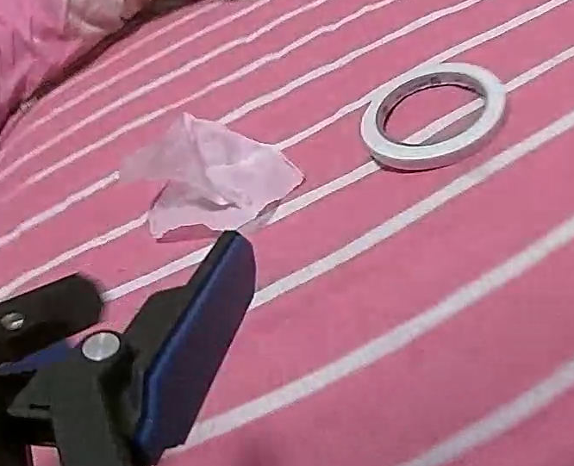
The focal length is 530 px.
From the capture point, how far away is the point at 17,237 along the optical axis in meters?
0.474

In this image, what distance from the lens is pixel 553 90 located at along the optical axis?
0.312m

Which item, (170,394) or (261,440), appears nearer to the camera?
(170,394)

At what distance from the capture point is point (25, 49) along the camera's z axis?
636 millimetres

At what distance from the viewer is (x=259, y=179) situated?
1.248 ft

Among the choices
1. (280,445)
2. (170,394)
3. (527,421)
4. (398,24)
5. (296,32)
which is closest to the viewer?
(170,394)

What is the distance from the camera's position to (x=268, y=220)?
14.09 inches

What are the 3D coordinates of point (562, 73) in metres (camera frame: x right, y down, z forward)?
(0.189, -0.106, 0.319)

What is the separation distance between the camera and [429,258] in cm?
28.3

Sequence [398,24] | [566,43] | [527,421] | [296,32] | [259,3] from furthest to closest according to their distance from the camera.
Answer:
[259,3] > [296,32] > [398,24] > [566,43] > [527,421]

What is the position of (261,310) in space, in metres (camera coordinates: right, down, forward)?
(-0.016, 0.046, 0.311)

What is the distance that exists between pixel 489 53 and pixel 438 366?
0.246 metres

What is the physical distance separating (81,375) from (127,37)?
680mm

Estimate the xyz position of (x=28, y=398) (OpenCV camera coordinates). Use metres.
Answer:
(-0.048, 0.032, 0.086)

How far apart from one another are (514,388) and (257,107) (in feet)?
1.021

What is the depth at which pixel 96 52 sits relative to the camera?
26.89 inches

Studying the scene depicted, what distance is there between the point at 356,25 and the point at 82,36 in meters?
0.395

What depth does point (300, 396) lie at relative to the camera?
270 millimetres

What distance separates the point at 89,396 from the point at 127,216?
0.358m

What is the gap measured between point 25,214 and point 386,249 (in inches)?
14.76

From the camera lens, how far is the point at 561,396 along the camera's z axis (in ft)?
0.730

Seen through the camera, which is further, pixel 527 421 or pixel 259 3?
pixel 259 3

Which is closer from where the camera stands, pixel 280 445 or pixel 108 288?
pixel 280 445
